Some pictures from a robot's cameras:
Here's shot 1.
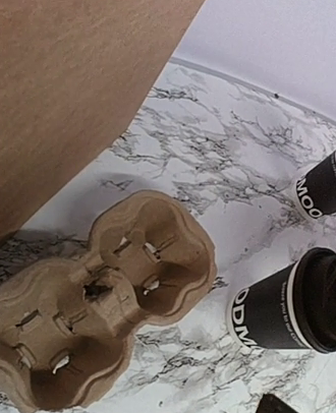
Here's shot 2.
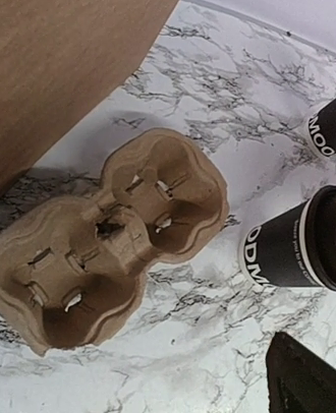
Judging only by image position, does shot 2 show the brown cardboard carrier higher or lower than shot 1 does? higher
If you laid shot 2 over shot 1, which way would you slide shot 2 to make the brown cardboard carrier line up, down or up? down
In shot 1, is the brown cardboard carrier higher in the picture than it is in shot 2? no
